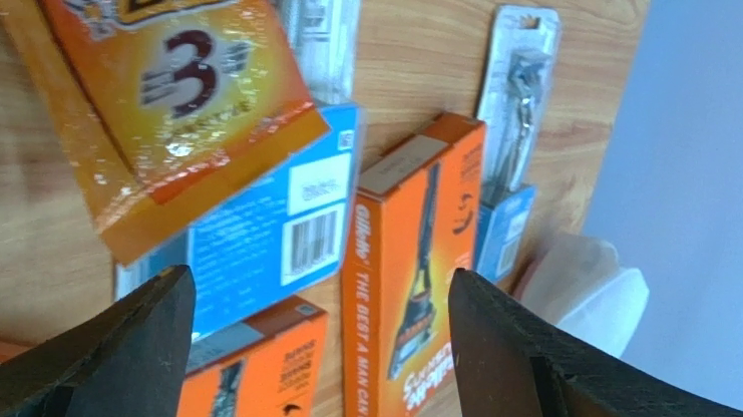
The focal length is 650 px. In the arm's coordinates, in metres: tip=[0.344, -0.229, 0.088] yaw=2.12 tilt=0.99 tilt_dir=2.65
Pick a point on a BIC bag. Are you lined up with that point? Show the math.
BIC bag: pixel (155, 31)
Where the gripper would land, going straight down: (186, 228)
Gap right in the picture ≈ -0.003 m
Gap up in the picture ≈ 0.052 m
Picture right, in the arm's axes = (cos(yaw), sin(yaw)) = (cos(2.12), sin(2.12)) = (-0.522, 0.853)
Picture up, in the arm's axes = (-sin(yaw), cos(yaw)) = (-0.853, -0.522)
Move = gap right · picture right + gap up · picture up = -0.003 · (-0.522, 0.853) + 0.052 · (-0.853, -0.522) = (-0.043, -0.030) m
New position = tip + move = (0.344, -0.229) + (-0.043, -0.030) = (0.301, -0.259) m
Length of the move = √((-0.043)² + (-0.030)²) = 0.052 m
Lined up (within 0.02 m)? 0.052 ≥ 0.02, so no
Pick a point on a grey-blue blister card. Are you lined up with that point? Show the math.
Grey-blue blister card: pixel (277, 220)
Where the gripper would land, going straight down: (186, 228)
Gap right in the picture ≈ 0.049 m
Gap up in the picture ≈ -0.020 m
Picture right, in the arm's axes = (cos(yaw), sin(yaw)) = (cos(2.12), sin(2.12)) = (-0.522, 0.853)
Picture up, in the arm's axes = (-sin(yaw), cos(yaw)) = (-0.853, -0.522)
Move = gap right · picture right + gap up · picture up = 0.049 · (-0.522, 0.853) + (-0.020) · (-0.853, -0.522) = (-0.009, 0.052) m
New position = tip + move = (0.344, -0.229) + (-0.009, 0.052) = (0.335, -0.177) m
Length of the move = √((-0.009)² + 0.052²) = 0.053 m
Lined up (within 0.02 m)? 0.053 ≥ 0.02, so no
